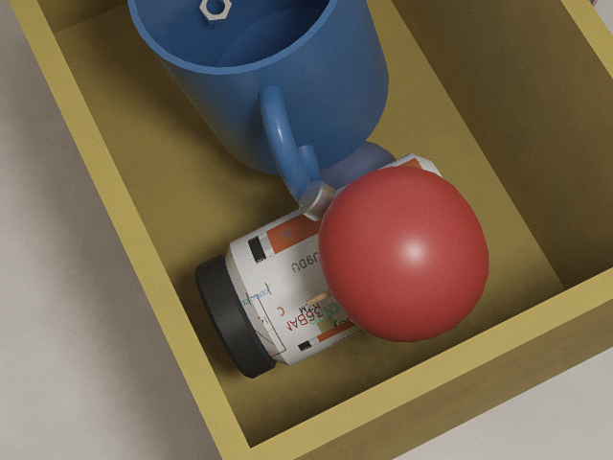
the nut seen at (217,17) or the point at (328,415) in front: point at (328,415)
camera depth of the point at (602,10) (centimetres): 61.0
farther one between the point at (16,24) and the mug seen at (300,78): point at (16,24)
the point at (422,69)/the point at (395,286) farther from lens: point at (422,69)
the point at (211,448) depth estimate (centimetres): 52.9
